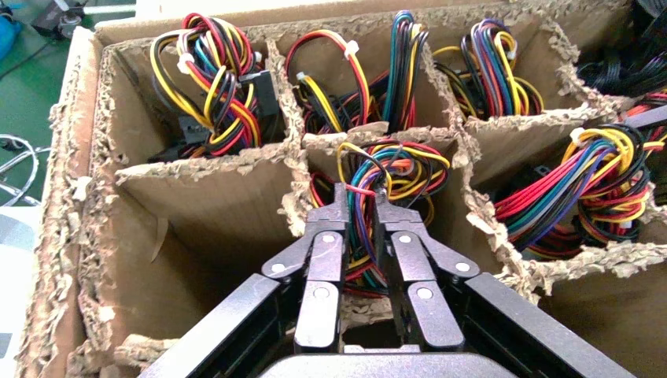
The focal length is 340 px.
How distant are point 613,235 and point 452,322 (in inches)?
6.52

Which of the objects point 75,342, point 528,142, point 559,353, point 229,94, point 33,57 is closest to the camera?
point 559,353

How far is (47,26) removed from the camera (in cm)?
138.8

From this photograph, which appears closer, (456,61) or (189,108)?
(189,108)

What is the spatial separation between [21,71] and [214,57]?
1.73 m

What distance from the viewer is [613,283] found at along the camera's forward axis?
21.3 centimetres

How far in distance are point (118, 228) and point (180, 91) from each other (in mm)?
70

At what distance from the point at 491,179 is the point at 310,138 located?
134 millimetres

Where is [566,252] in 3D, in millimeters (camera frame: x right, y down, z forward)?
(135, 35, 199)

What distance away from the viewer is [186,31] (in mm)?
163

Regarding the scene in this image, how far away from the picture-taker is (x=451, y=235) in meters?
0.22

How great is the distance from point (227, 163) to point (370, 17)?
124 mm

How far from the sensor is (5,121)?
125.8 centimetres

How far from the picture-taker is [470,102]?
0.21m

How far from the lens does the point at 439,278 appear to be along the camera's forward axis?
0.328ft

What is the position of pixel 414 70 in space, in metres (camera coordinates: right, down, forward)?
(0.042, -0.065, 0.183)

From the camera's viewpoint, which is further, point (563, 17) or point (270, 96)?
point (563, 17)

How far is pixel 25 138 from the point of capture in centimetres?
123.1

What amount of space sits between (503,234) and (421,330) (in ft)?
0.41

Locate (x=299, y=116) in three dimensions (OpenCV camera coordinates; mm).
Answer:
(-20, -41, 186)

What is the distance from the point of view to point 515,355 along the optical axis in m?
0.08

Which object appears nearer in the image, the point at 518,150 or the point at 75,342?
the point at 75,342

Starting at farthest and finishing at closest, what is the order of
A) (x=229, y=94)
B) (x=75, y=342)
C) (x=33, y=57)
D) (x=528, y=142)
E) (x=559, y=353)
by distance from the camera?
(x=33, y=57)
(x=528, y=142)
(x=229, y=94)
(x=75, y=342)
(x=559, y=353)
